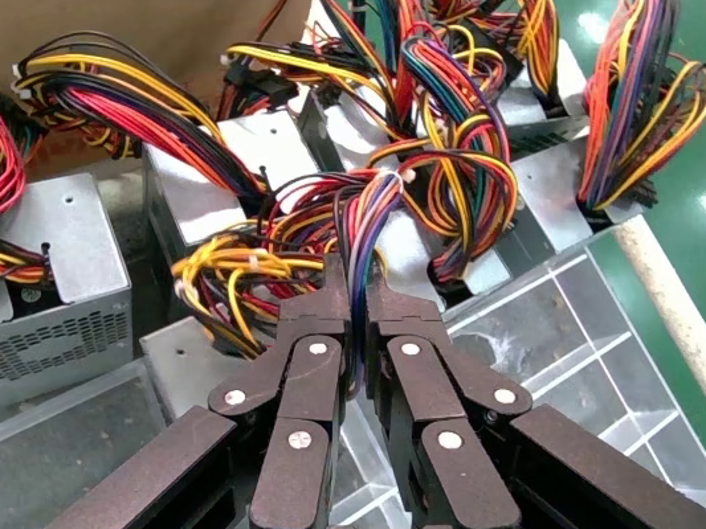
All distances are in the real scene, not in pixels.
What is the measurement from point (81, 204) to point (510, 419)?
0.229m

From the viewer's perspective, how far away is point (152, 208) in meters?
0.318

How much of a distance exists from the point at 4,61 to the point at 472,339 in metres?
0.391

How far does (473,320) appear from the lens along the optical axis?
50.0 centimetres

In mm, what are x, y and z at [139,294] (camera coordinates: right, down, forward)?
(-151, 21, 399)

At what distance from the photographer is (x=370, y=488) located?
419 millimetres

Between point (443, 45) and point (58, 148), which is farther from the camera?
point (58, 148)

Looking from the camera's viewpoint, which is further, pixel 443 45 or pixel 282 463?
pixel 443 45

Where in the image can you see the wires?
(277, 242)

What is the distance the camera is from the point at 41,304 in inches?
9.76

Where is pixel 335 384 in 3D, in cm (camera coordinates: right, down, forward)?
(-0.3, 2.2, 10.5)

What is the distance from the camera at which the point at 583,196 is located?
1.208 ft

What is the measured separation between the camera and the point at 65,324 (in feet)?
0.878

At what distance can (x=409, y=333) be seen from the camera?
12.6 centimetres

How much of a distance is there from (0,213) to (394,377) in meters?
0.203

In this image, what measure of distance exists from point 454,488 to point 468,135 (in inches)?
7.68

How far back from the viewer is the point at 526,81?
388 mm

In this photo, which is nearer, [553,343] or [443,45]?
[443,45]

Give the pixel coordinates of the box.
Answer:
[186, 369]
